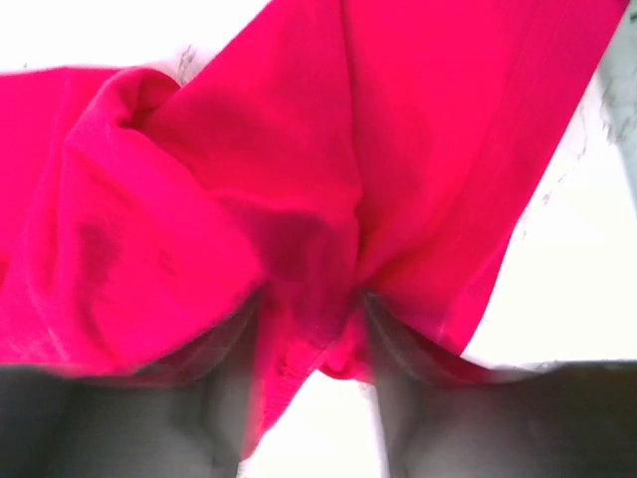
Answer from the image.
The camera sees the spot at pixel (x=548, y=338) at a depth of 157 mm.
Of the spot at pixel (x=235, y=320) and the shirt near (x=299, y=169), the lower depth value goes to the spot at pixel (x=235, y=320).
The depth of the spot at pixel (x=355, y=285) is 142 mm.
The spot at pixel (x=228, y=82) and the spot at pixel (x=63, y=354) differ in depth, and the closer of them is the spot at pixel (x=228, y=82).
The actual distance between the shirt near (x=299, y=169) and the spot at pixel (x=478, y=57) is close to 69 mm.
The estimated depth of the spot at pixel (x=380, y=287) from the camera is 142 mm.
